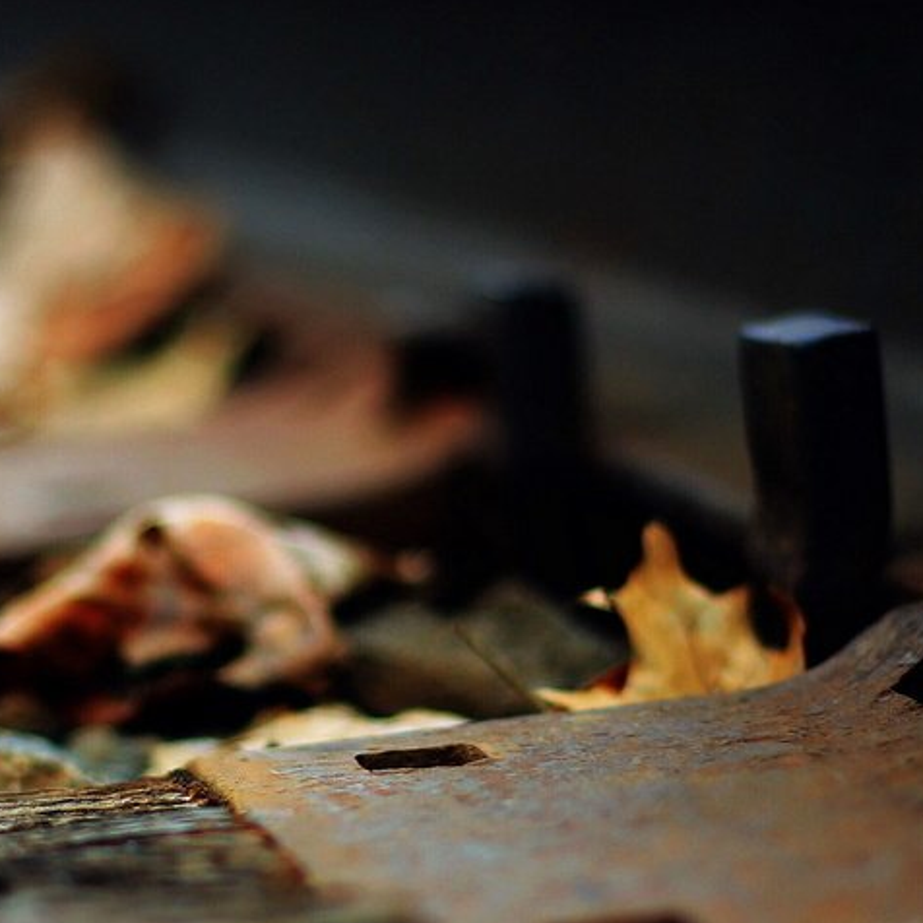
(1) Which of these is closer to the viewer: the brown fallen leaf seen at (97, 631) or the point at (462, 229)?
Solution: the brown fallen leaf seen at (97, 631)
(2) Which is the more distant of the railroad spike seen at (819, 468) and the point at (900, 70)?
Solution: the point at (900, 70)
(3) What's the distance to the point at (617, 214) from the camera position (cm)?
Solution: 83.6 centimeters
